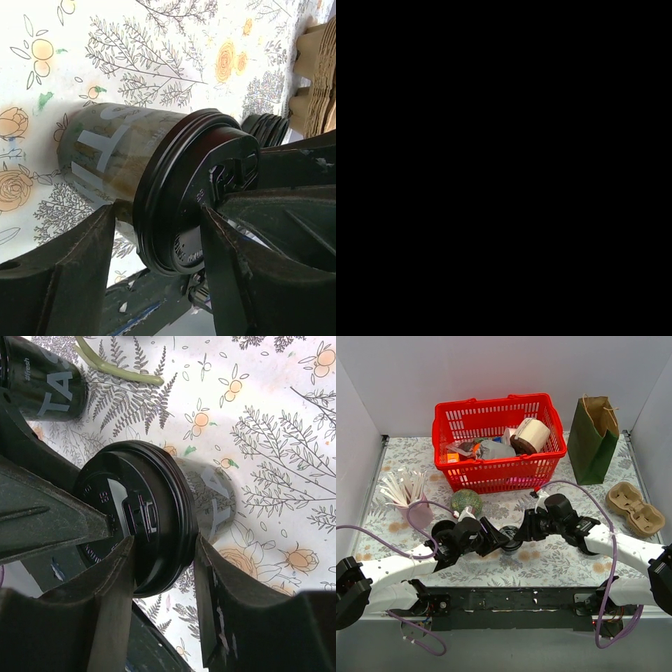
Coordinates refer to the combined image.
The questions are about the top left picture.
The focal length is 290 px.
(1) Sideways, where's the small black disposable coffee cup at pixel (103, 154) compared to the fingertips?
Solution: Left: 29 mm.
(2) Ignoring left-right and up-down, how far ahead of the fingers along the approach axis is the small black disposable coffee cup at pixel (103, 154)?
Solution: 27 mm.
